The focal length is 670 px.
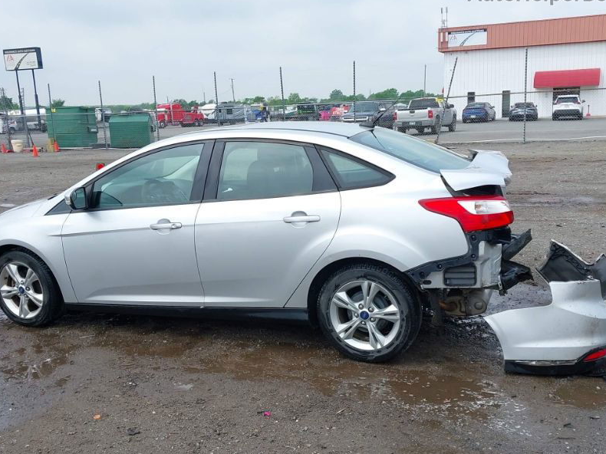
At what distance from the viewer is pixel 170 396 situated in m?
4.31

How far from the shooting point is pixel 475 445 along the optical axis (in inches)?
140

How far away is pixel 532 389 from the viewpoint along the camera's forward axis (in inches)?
166

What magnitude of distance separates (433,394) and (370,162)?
1.62m

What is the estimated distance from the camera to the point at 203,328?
5.60 metres

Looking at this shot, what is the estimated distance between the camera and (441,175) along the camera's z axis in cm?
453

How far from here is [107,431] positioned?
3863 mm

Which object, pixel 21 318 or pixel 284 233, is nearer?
pixel 284 233

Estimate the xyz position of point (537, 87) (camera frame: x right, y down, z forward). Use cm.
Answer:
(1796, -1072, 5159)

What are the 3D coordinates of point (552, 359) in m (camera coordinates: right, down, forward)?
(1.61, 0.85, 4.28)

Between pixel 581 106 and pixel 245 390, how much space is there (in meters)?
42.5

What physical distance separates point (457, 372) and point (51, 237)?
335cm

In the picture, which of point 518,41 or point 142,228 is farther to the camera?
point 518,41

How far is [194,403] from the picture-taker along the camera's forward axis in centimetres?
420

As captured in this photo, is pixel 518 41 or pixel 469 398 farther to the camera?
pixel 518 41

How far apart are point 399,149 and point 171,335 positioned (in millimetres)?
2368

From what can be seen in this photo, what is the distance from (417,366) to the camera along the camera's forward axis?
182 inches

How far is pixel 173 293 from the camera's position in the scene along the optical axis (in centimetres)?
513

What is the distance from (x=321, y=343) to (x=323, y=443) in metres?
1.55

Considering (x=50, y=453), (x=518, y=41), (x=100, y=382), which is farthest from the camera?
(x=518, y=41)

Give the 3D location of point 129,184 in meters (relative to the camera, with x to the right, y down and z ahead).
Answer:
(-1.39, -0.34, 5.35)

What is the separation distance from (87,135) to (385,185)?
92.1 ft

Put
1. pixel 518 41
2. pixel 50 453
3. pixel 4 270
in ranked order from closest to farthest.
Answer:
pixel 50 453 < pixel 4 270 < pixel 518 41
